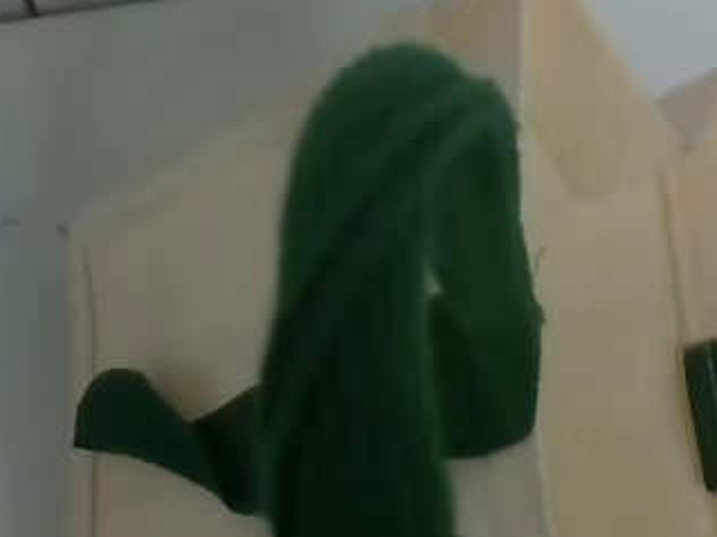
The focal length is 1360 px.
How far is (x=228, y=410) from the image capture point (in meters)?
0.432

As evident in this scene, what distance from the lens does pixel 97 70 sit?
49.4cm

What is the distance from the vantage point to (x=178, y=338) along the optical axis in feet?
1.505

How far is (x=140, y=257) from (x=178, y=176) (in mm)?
31

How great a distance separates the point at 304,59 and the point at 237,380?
4.89 inches

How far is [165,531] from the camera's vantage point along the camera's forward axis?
442 mm

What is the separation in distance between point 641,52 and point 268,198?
0.150 m

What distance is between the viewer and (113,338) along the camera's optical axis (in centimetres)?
46.2

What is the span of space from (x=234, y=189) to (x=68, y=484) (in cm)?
11.5

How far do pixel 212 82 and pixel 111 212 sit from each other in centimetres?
6.2

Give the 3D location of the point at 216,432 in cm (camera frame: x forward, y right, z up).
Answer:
(42.9, -4.5, -5.2)

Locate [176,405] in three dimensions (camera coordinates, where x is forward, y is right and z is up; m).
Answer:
(0.450, -0.060, -0.046)

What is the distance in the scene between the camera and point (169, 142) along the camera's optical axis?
0.488 metres

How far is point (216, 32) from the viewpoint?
19.67 inches

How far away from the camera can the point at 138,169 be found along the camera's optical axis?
0.485 m

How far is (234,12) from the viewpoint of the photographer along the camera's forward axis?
0.502 metres

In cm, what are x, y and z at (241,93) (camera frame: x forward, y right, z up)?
(49.4, -4.2, 6.3)

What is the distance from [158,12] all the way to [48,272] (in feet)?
0.342
